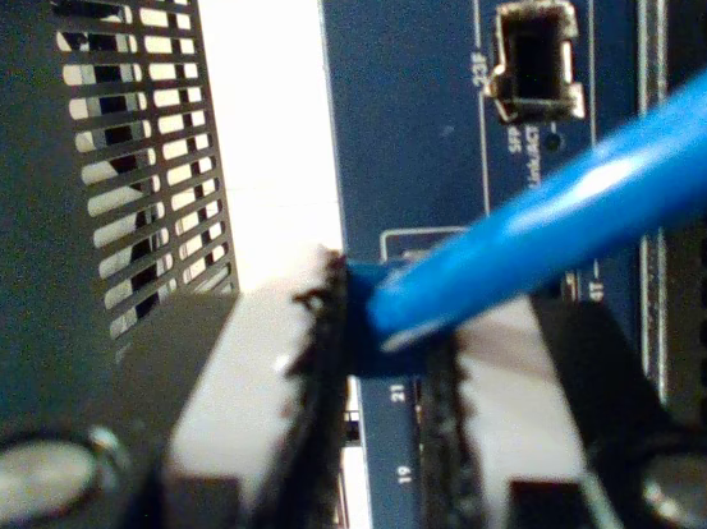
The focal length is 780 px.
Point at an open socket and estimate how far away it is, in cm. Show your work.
Position in the image: (536, 61)
Edge pixels: (495, 65), (572, 57)
Apparent span = sqrt((572 - 495)^2 + (65 - 57)^2) = 77 px
Actual span: about 1.1 cm
Depth = focal length * actual span / apparent span = 780 * 1.1 / 77 = 11.1 cm
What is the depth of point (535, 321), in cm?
8.7
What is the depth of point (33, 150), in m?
0.322
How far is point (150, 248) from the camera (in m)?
0.426
